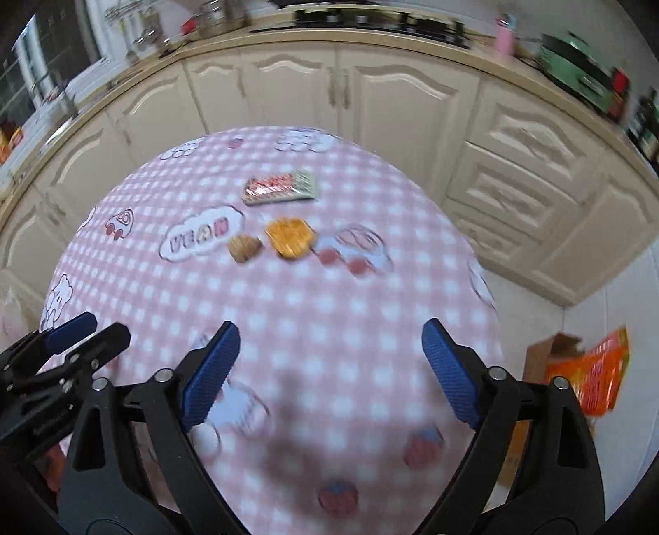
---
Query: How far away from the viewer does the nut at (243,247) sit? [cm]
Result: 21.6 cm
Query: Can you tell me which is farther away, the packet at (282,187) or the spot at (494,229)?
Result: The spot at (494,229)
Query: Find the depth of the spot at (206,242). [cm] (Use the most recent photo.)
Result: 22.3 cm
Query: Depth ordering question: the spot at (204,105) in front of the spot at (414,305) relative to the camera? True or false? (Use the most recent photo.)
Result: False
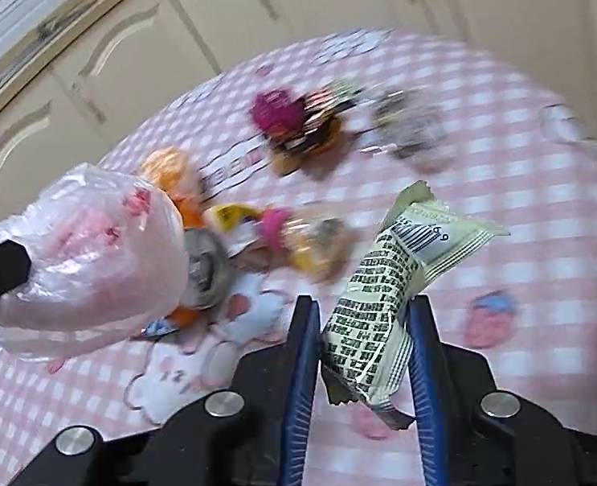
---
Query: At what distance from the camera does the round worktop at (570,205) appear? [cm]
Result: 23.0 cm
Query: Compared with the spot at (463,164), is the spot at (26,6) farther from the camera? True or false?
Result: True
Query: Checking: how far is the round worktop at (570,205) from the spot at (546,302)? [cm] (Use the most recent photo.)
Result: 5.9 cm
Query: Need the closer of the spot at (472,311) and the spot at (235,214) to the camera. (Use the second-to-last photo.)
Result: The spot at (472,311)
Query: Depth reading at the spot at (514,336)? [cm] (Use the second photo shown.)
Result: 20.5 cm
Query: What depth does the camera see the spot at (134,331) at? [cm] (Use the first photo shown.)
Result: 17.4 cm
